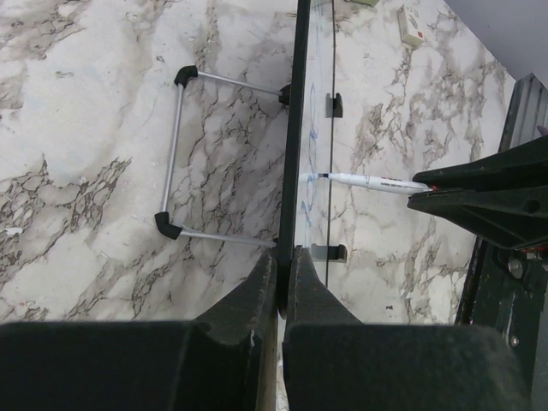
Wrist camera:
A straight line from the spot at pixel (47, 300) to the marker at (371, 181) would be 0.235m long.
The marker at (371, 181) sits 0.260m from the camera.
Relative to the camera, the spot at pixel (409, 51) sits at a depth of 0.514m.
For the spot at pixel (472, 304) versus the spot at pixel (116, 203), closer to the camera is the spot at pixel (116, 203).
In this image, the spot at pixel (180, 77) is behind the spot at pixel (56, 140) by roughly 0.053m.
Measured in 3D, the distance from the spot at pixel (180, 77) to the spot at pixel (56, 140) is 0.115m.
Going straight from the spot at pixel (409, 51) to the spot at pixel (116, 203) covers 0.440m.
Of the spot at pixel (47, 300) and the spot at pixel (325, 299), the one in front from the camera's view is the spot at pixel (325, 299).
